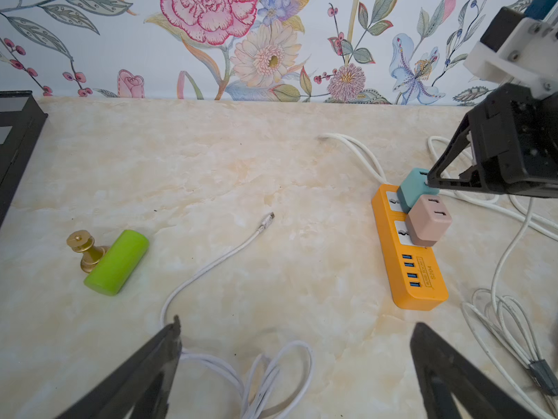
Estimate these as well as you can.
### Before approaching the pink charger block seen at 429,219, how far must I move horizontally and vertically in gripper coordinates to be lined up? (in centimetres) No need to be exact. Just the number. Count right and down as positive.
(14, 4)

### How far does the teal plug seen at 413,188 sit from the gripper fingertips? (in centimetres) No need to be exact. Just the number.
26

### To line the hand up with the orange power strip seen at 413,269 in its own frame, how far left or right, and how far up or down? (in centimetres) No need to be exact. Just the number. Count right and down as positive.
(13, 9)

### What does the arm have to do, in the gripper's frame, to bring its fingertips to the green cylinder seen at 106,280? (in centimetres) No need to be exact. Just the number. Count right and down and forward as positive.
(-18, 7, 10)

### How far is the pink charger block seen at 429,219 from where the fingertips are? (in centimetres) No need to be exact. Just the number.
22

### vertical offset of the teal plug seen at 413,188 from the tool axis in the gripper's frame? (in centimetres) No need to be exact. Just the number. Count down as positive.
3

